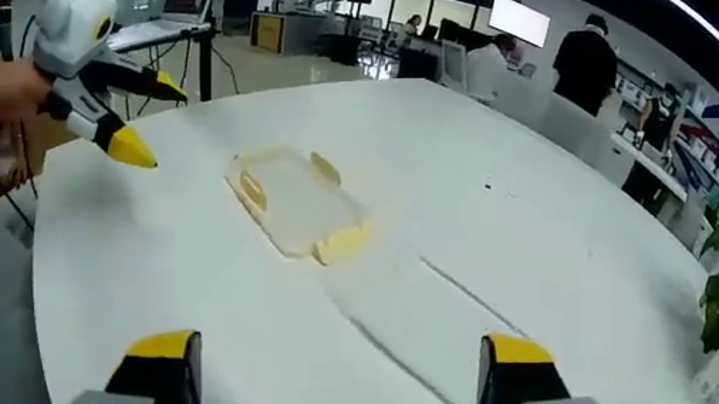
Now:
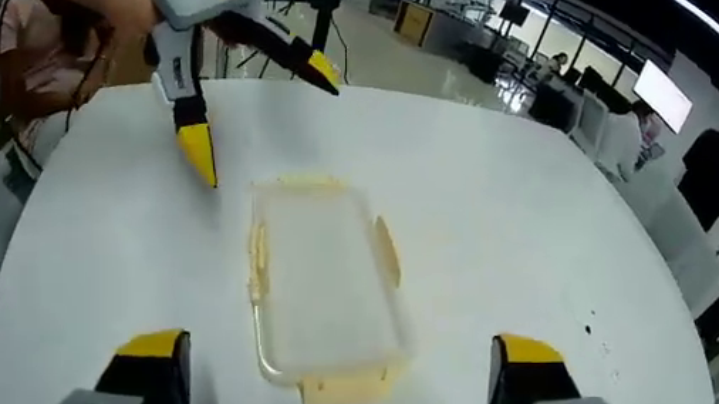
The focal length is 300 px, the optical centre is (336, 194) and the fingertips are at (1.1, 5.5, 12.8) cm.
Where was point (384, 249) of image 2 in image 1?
[323, 172]
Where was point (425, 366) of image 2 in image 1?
[383, 221]
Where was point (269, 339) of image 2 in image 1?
[275, 236]
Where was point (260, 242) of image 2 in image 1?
[247, 179]
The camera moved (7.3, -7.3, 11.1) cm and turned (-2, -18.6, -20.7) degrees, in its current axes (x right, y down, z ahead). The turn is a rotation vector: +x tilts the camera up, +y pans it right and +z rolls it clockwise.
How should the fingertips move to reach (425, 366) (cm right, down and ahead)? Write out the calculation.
Same point in image 1: (383, 221)
Lens distortion: too large to triangulate
Depth ≈ 18.6 cm
Right of the camera ≈ 6.5 cm
Down from the camera ≈ 12.5 cm
Offset = (right, down, depth) - fingertips = (6.5, 12.5, 18.6) - (1.1, 5.5, 12.8) = (5.4, 7.0, 5.8) cm
Between the fingers? no
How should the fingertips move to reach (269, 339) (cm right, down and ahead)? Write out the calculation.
Same point in image 1: (275, 236)
Lens distortion: too large to triangulate
Depth ≈ 18.0 cm
Right of the camera ≈ -4.5 cm
Down from the camera ≈ 9.7 cm
Offset = (right, down, depth) - fingertips = (-4.5, 9.7, 18.0) - (1.1, 5.5, 12.8) = (-5.6, 4.2, 5.2) cm
Between the fingers? no
